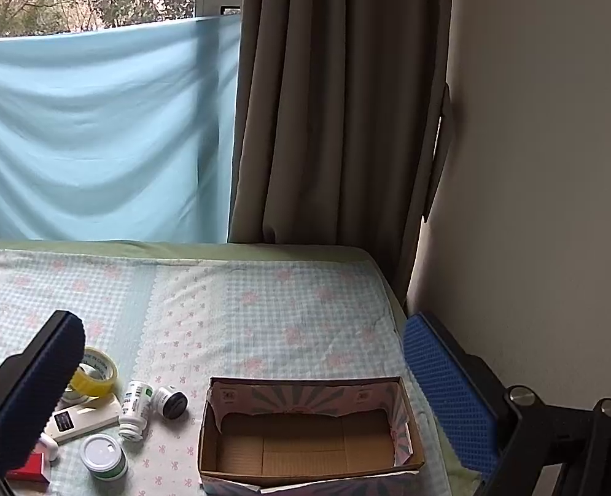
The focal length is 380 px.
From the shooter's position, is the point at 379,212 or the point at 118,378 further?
the point at 379,212

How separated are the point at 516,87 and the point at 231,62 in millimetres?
787

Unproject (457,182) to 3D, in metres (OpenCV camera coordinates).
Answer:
(0.403, -0.161, 0.920)

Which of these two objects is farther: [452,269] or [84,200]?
[84,200]

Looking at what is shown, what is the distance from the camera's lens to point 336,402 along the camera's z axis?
0.610m

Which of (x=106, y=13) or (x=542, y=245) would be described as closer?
(x=542, y=245)

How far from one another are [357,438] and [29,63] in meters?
1.358

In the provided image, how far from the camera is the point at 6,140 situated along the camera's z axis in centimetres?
96.4

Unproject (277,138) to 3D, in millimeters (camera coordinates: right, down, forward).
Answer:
(-68, -282, 946)

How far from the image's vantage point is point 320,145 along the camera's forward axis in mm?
993

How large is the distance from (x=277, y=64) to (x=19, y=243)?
0.930 meters

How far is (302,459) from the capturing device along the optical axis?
56.1 cm

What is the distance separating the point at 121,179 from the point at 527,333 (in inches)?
48.35

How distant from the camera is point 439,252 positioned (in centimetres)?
102.7

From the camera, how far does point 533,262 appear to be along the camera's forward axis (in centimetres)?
65.1

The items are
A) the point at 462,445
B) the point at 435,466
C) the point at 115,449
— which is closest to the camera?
the point at 462,445

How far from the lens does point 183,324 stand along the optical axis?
791 millimetres

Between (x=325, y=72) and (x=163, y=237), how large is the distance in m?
0.797

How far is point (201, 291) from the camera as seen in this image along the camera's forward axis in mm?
883

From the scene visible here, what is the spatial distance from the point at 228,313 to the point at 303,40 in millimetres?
667

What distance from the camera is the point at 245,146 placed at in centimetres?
94.6

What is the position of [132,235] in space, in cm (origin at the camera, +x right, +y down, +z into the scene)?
(-60.9, -3.7, 124.1)

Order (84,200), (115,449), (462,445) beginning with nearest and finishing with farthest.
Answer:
(462,445) < (115,449) < (84,200)
